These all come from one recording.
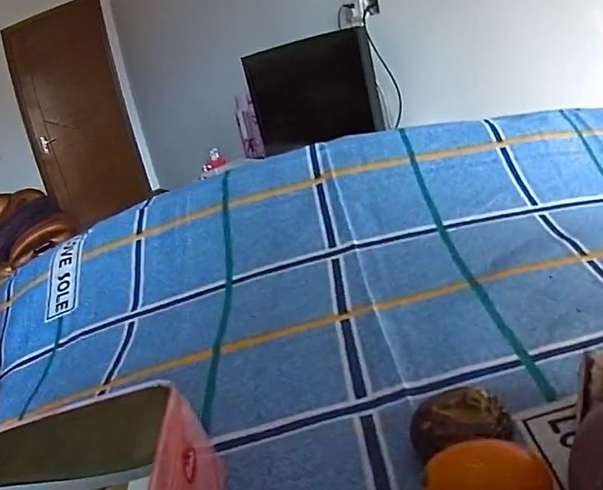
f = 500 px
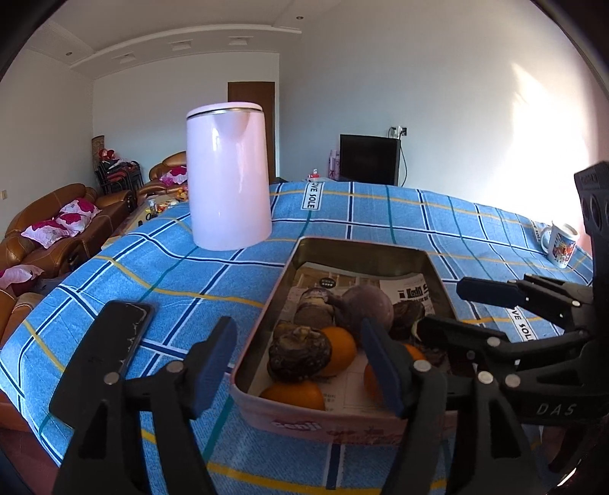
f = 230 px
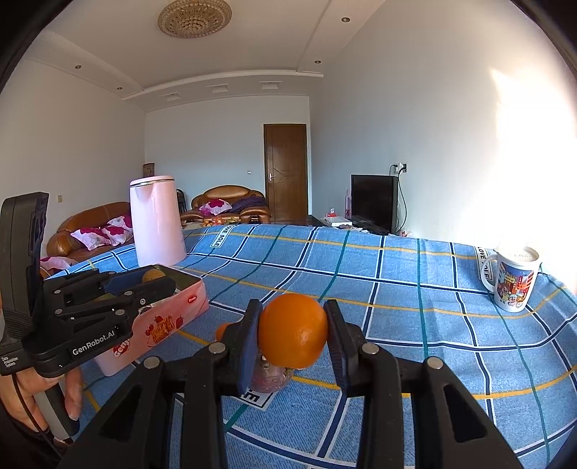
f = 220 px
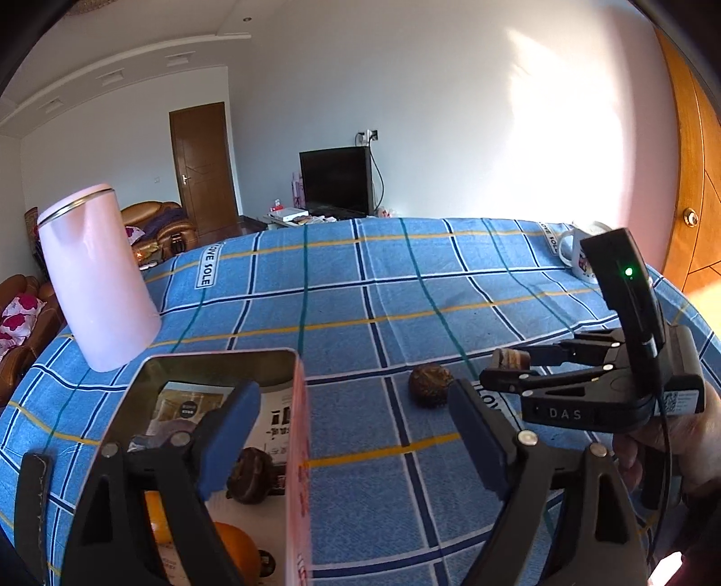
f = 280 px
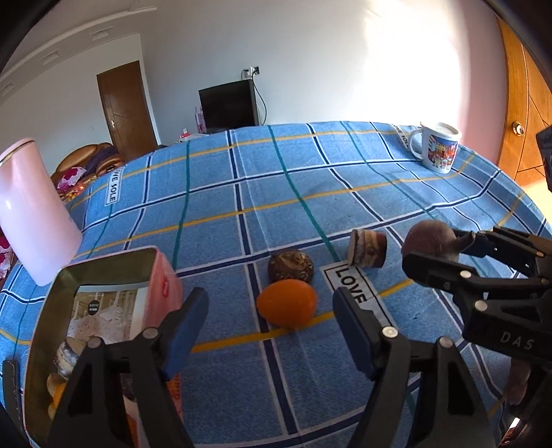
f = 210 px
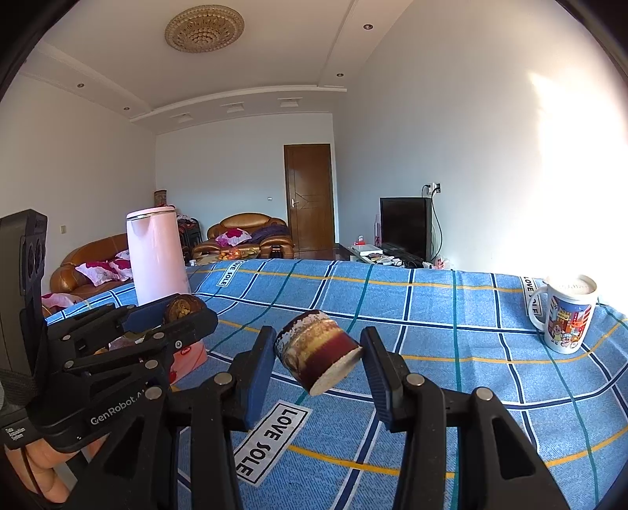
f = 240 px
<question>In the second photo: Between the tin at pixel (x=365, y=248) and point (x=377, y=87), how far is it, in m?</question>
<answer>About 2.085m</answer>
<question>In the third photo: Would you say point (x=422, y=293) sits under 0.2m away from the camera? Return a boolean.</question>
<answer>False</answer>
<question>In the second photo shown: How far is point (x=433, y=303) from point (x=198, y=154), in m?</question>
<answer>About 0.339m</answer>
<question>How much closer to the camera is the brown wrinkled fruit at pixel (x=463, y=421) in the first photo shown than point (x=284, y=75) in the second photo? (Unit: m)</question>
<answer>3.005m</answer>
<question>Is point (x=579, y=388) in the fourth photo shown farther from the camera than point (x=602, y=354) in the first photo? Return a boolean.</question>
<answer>False</answer>
